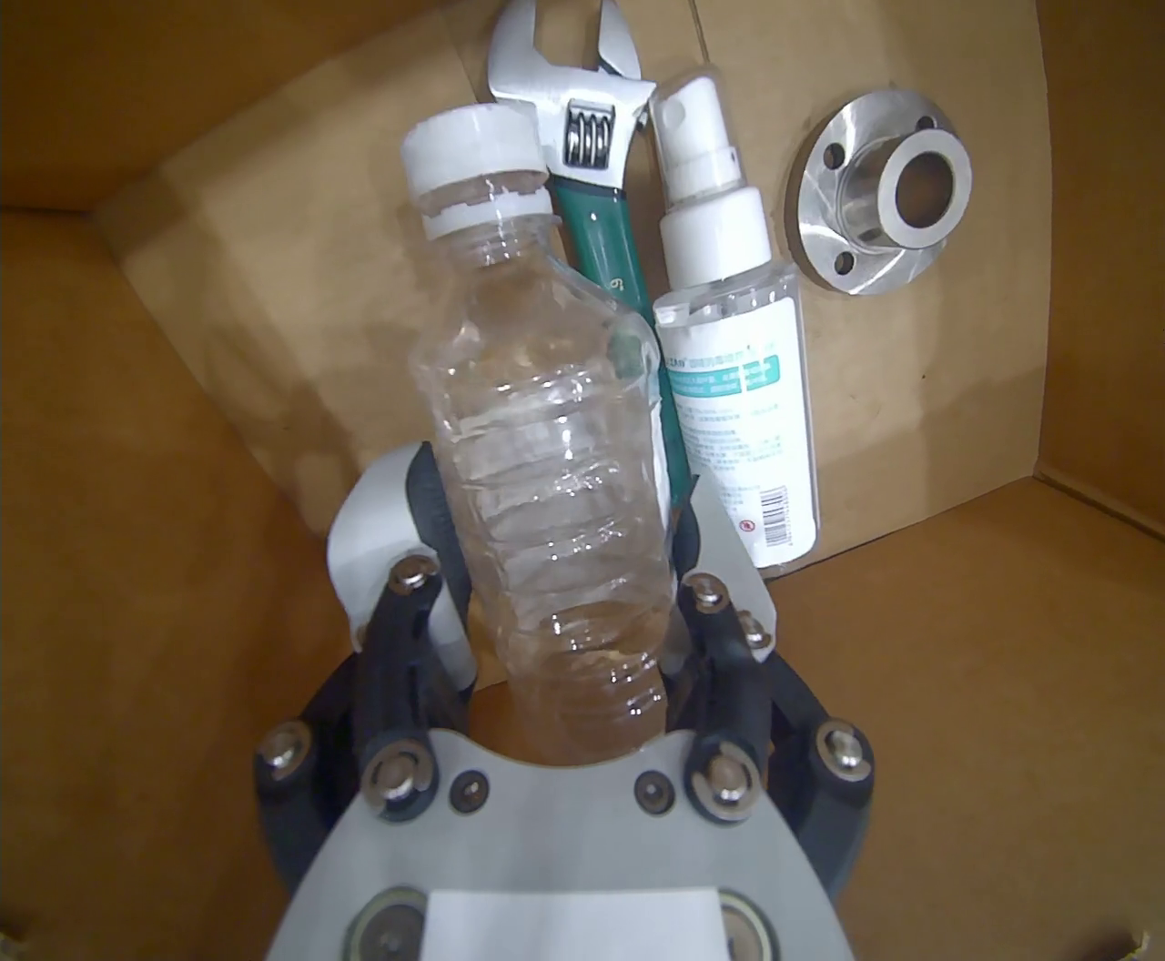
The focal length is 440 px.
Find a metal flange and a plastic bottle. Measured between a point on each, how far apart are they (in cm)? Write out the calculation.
Metal flange: pixel (884, 195), depth ≈ 12.4 cm
Plastic bottle: pixel (540, 371), depth ≈ 8.7 cm
Gap across the image ≈ 12.1 cm
Depth gap = 12.4 - 8.7 = 3.7 cm
Total distance = √(gap across the image² + depth gap²) = √(12.1² + 3.7²) = 12.7 cm
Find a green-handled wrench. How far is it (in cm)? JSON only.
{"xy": [588, 115], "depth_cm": 11.7}
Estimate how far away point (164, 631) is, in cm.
10.7
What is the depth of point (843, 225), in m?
0.138
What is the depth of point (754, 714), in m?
0.068
